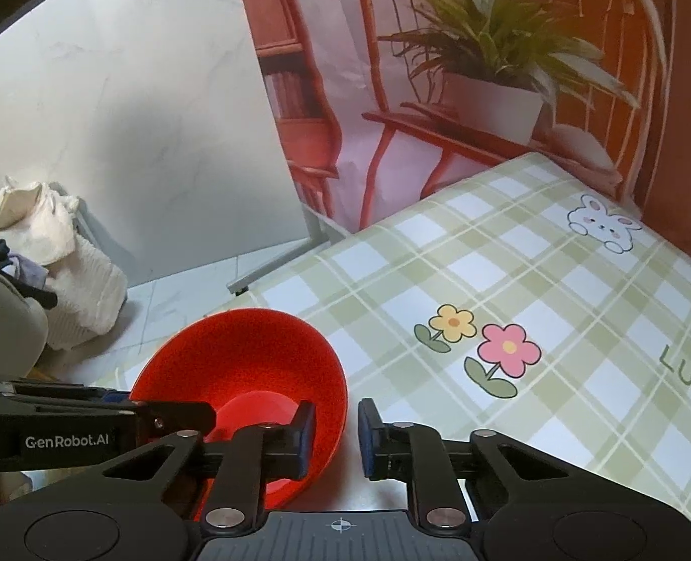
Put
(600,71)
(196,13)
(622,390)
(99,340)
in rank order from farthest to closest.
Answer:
(99,340) → (196,13) → (600,71) → (622,390)

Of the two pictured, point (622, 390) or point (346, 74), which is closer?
point (622, 390)

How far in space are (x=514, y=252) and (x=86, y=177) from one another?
1.152m

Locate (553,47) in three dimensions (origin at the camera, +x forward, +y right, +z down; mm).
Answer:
(296, 217, -253)

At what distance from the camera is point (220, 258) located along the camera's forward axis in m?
1.191

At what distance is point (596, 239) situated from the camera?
0.285 m

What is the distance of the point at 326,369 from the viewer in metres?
0.152

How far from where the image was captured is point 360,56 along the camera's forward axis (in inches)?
20.29

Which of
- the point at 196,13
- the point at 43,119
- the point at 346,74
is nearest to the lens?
the point at 346,74

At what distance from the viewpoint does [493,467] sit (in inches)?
2.63

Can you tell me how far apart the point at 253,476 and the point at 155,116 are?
1.055 meters

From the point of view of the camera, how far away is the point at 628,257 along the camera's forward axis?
265mm

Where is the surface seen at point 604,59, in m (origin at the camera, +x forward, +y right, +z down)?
(0.257, 0.253, -0.228)

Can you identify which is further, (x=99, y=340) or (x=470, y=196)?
(x=99, y=340)

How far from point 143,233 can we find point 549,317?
3.837 ft

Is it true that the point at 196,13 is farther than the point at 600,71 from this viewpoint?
Yes

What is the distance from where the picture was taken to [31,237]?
738mm

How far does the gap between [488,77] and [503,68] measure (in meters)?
0.029

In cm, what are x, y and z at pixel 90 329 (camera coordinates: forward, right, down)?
(97.5, -79.8, 13.3)

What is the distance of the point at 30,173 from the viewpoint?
0.839m

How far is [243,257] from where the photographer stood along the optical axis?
118.0cm

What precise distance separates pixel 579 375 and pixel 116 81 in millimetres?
1119

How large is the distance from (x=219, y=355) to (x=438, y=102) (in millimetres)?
472
